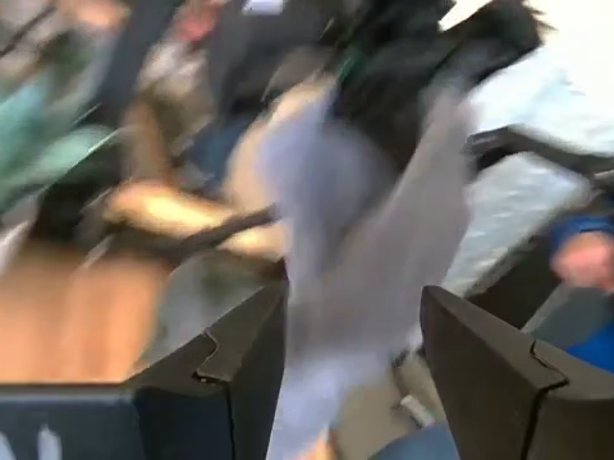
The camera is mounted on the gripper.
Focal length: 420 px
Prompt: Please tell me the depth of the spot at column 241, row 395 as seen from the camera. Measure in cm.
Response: I'd estimate 6.3 centimeters.

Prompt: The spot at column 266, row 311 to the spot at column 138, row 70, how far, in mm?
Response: I'd say 465 millimeters.

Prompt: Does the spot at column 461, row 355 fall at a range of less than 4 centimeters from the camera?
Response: no

